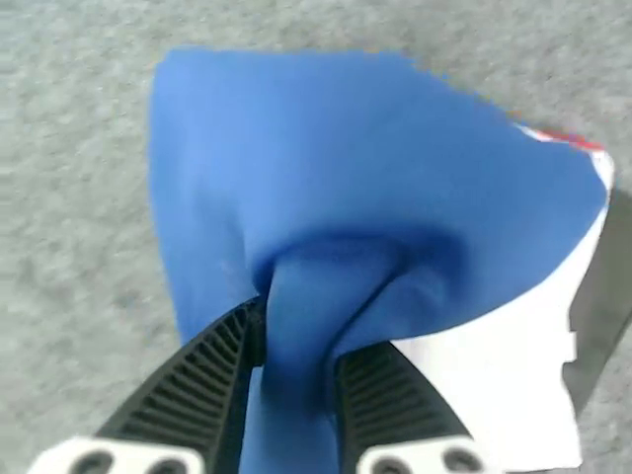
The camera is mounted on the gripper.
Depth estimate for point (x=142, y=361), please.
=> 26.3 centimeters.
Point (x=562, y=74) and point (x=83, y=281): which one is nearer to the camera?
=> Point (x=83, y=281).
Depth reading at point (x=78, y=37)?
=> 28.9 centimeters.
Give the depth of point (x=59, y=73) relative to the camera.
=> 28.4 centimeters.
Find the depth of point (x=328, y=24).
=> 30.4 centimeters.
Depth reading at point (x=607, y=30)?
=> 31.9 centimeters.
